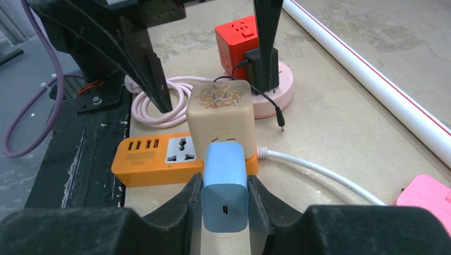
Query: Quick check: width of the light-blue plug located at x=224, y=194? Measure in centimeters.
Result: About 2.4 centimeters across.
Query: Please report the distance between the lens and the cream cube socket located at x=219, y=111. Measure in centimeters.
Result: Looks like 19.2 centimeters.
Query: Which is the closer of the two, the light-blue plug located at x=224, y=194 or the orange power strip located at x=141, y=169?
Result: It looks like the light-blue plug is nearer.
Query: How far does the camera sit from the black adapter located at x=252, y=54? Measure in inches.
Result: Close to 10.6 inches.
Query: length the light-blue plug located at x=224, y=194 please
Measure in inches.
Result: It's about 2.2 inches long.
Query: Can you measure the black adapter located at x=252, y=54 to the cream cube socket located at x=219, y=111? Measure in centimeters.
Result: ~11.2 centimeters
